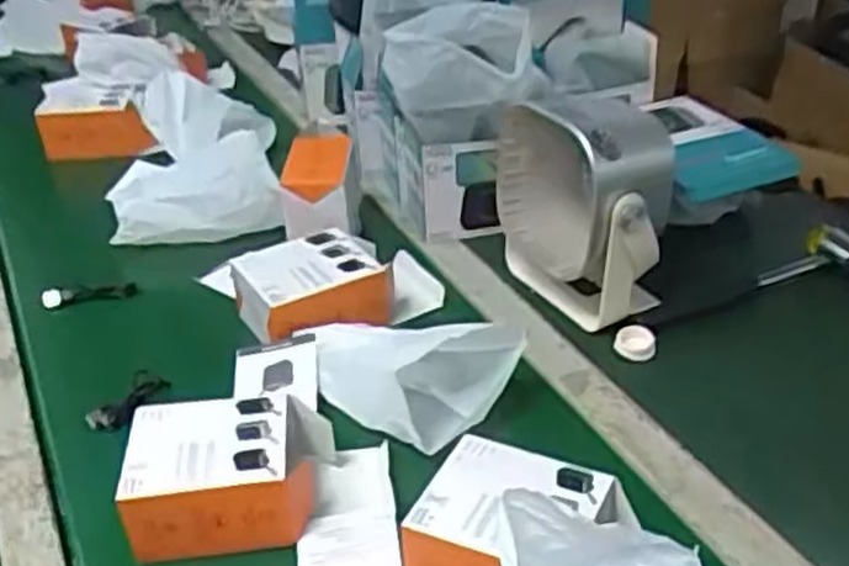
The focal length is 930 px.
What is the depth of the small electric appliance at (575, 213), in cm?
86.0
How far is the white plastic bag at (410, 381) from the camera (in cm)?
76.0
